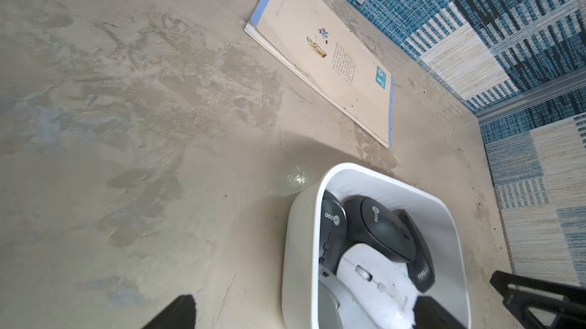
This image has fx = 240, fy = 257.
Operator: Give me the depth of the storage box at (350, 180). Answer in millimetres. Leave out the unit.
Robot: 244
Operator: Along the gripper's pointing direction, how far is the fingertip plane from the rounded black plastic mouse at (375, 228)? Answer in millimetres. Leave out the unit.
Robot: 137
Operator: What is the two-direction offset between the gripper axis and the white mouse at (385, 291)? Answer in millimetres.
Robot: 74 right, then 109 down
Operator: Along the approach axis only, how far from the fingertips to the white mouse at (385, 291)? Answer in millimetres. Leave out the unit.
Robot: 92
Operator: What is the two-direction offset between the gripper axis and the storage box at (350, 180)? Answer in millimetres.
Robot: 43 right, then 28 down
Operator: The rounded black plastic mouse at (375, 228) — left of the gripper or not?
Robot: No.
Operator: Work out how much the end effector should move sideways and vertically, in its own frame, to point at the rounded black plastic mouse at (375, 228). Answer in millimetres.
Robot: 72 right, then 74 down
